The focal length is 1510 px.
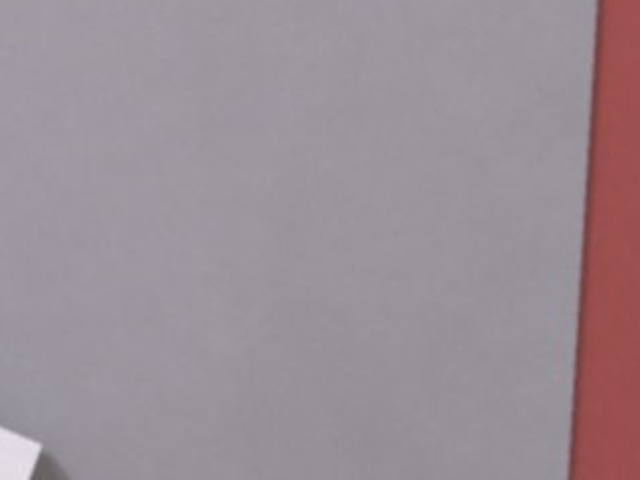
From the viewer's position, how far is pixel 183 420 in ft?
0.943

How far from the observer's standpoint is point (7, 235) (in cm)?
28.0

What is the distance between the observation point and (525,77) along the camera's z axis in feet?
0.930

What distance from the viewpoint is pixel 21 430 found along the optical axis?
0.285m

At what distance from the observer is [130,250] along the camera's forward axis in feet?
0.926

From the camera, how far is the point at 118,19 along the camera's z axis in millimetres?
276
